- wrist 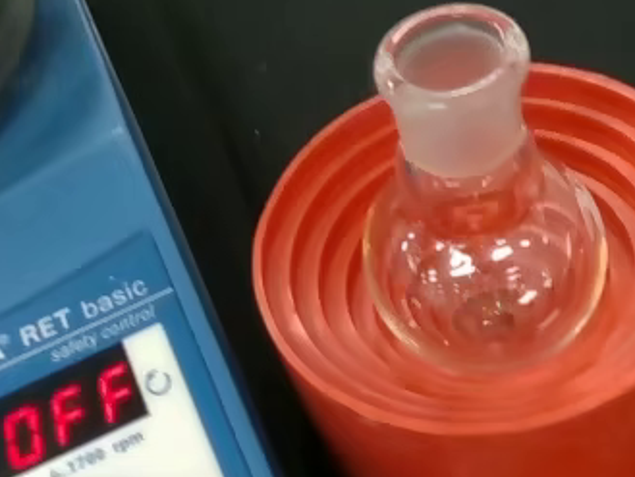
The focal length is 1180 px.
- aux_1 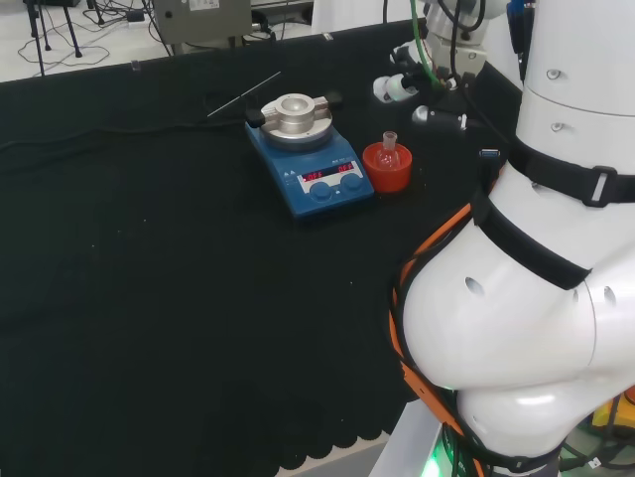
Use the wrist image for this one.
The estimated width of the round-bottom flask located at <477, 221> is 3.9cm.
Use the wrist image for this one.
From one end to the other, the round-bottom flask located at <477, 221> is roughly 7.1cm.
